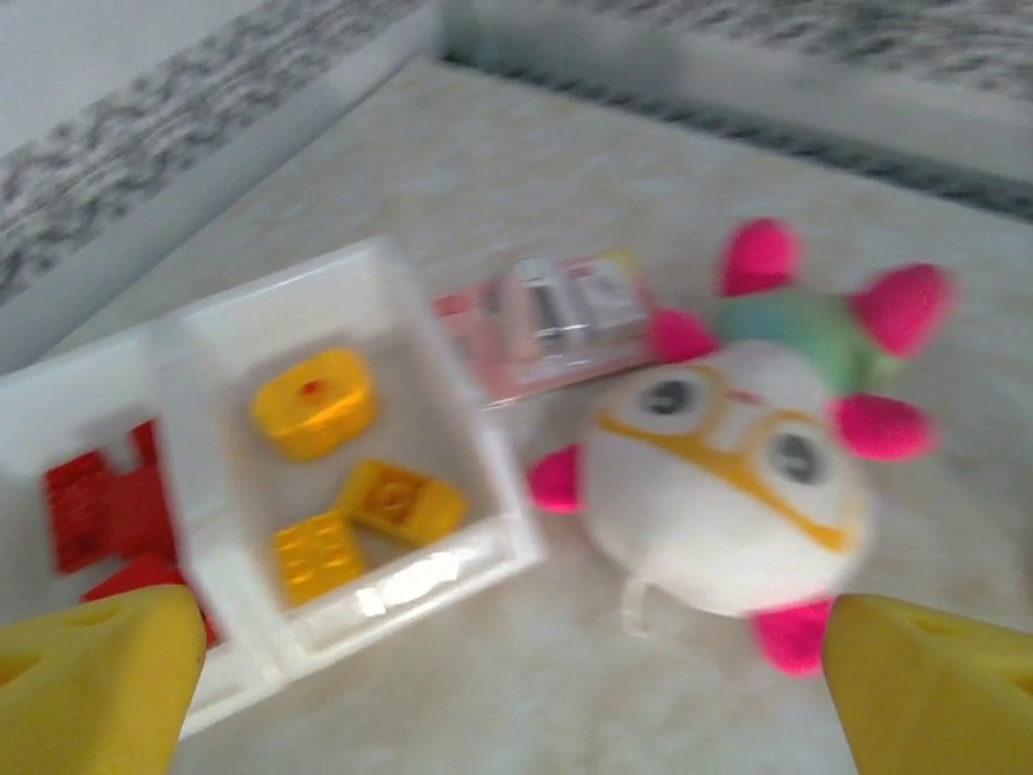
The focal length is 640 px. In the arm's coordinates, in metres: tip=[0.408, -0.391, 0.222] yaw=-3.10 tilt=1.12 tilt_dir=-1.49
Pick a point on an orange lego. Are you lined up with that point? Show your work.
Orange lego: pixel (320, 402)
Where the gripper would land if lowered vertically: below the image
Error right in the image: about -0.110 m
Error up in the image: about 0.168 m
Image right, in the arm's axes = (cos(yaw), sin(yaw)) = (cos(-3.10), sin(-3.10)) = (-0.999, -0.042)
Image up, in the arm's axes = (-sin(yaw), cos(yaw)) = (0.042, -0.999)
Move = error right * image right + error up * image up = -0.110 * (-0.999, -0.042) + 0.168 * (0.042, -0.999) = (0.117, -0.163) m
Target = tip + move = (0.408, -0.391) + (0.117, -0.163) = (0.525, -0.554) m
Distance to move = sqrt(0.117^2 + (-0.163)^2) = 0.201 m
Lined up (within 0.02 m)? 0.201 >= 0.02, so no
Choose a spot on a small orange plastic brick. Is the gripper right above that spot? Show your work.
Small orange plastic brick: pixel (396, 501)
Where the gripper would land if lowered vertically: below the image
Error right in the image: about -0.067 m
Error up in the image: about 0.118 m
Image right, in the arm's axes = (cos(yaw), sin(yaw)) = (cos(-3.10), sin(-3.10)) = (-0.999, -0.042)
Image up, in the arm's axes = (-sin(yaw), cos(yaw)) = (0.042, -0.999)
Move = error right * image right + error up * image up = -0.067 * (-0.999, -0.042) + 0.118 * (0.042, -0.999) = (0.072, -0.115) m
Target = tip + move = (0.408, -0.391) + (0.072, -0.115) = (0.480, -0.506) m
Distance to move = sqrt(0.072^2 + (-0.115)^2) = 0.136 m
Lined up (within 0.02 m)? 0.136 >= 0.02, so no
